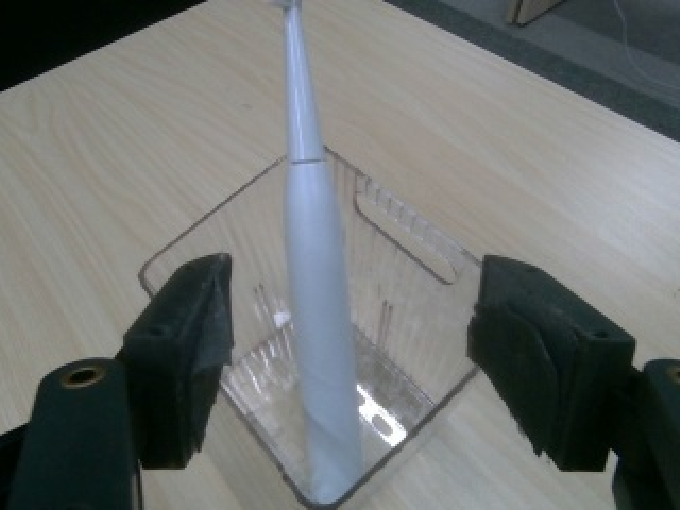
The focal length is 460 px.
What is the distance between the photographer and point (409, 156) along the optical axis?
1.148 feet

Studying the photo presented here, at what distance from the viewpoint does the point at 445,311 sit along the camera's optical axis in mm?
187

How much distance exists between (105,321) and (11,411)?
0.07m

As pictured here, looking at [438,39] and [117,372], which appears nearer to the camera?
[117,372]

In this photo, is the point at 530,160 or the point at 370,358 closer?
the point at 370,358

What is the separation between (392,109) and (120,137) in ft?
0.74

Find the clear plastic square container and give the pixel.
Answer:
(415,277)

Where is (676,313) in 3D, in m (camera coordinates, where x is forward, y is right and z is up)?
(0.272, 0.190, -0.033)

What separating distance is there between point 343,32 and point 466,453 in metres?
0.39

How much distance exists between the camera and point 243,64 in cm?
42.5

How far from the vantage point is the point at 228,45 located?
17.46 inches

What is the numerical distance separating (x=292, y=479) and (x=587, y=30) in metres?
1.78

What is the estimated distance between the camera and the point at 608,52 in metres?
1.45

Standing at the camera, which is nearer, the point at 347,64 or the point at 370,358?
the point at 370,358

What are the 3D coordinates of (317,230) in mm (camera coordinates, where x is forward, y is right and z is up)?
(179, -9, 9)

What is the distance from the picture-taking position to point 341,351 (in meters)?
0.19

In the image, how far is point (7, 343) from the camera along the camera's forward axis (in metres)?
0.27

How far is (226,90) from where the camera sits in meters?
0.40
